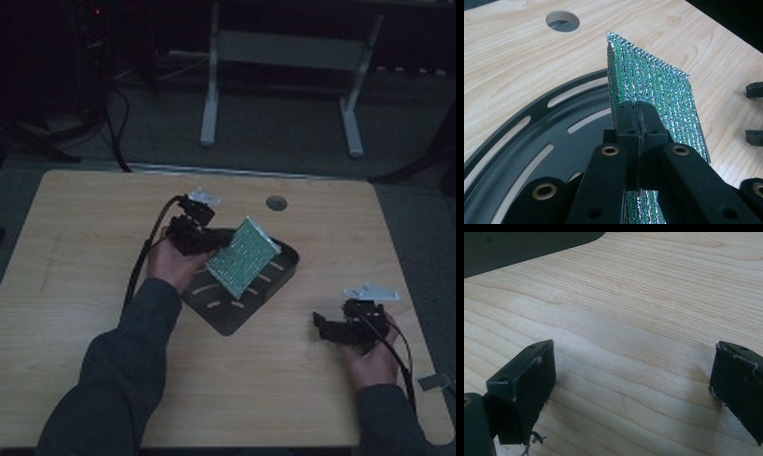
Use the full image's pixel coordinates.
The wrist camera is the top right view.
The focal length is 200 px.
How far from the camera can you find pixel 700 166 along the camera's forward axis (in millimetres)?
65

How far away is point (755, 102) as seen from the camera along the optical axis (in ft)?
0.990

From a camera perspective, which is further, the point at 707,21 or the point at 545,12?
the point at 707,21

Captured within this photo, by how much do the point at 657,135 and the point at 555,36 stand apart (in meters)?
0.254

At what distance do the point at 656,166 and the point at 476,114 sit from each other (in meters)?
0.203

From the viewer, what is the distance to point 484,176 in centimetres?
17.8

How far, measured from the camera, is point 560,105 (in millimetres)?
227

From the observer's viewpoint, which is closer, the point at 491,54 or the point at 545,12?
the point at 491,54

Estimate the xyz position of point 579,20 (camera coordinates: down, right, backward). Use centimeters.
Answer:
(-14.3, -5.3, -31.4)

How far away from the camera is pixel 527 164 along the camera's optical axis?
0.193 meters

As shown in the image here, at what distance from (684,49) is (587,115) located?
206mm

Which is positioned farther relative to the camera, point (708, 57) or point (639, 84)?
point (708, 57)

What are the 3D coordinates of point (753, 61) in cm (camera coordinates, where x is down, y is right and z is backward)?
(-9.0, 24.6, -35.3)

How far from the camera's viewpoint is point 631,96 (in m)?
0.135

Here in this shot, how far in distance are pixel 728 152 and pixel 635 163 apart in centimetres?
21.2

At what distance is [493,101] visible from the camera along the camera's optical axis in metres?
0.219

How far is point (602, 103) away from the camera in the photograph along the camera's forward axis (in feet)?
0.803

